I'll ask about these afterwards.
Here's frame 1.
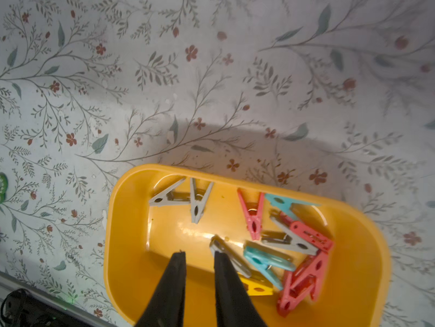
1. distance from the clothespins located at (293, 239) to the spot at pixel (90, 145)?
29.3 cm.
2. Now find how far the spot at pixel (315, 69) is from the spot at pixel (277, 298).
25.2 cm.
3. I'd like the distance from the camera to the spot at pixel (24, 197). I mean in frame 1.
27.4 cm.
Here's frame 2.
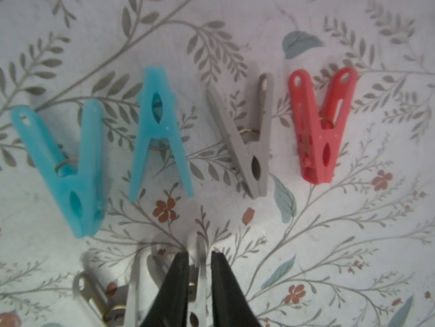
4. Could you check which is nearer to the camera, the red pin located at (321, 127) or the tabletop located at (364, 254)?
The red pin.
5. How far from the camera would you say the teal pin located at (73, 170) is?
7.6 cm.
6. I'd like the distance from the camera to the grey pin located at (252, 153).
9.0 cm.
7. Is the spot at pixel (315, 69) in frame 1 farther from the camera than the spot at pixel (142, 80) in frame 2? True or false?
True.
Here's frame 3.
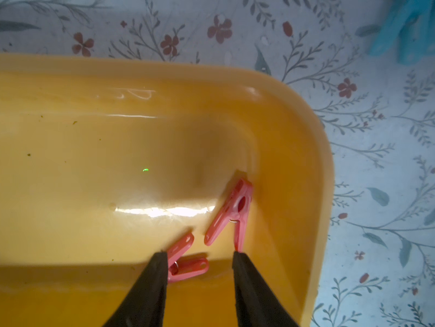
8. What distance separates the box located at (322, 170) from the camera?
8.6 cm.
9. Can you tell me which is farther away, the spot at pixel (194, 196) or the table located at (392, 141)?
The table located at (392, 141).
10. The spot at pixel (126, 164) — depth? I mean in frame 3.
13.0 cm.
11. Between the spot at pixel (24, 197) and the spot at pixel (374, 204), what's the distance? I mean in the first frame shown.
49.4 cm.
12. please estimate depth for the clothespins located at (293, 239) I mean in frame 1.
21.5 cm.
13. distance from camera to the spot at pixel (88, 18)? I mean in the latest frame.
11.0 cm.
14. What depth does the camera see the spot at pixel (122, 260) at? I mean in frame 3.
14.5 cm.
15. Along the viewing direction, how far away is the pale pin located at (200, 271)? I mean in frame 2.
10.4 cm.
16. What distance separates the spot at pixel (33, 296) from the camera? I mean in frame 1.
28.2 cm.
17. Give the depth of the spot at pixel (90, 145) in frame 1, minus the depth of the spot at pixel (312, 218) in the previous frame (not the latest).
12.7 cm.
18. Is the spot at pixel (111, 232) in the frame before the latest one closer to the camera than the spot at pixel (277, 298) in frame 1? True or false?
True.
